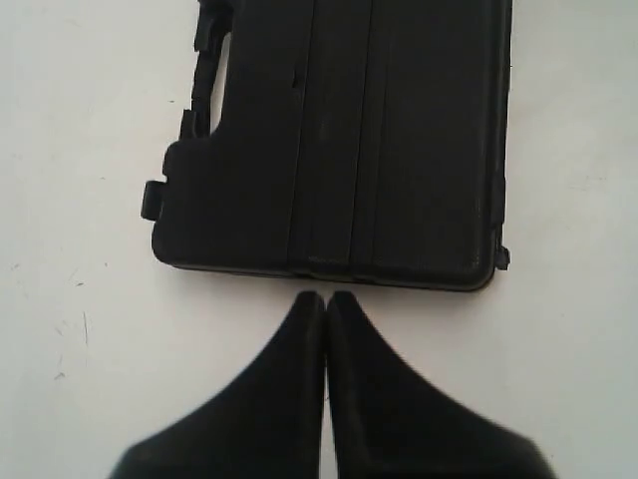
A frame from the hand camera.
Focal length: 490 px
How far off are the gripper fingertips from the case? 17.8 cm
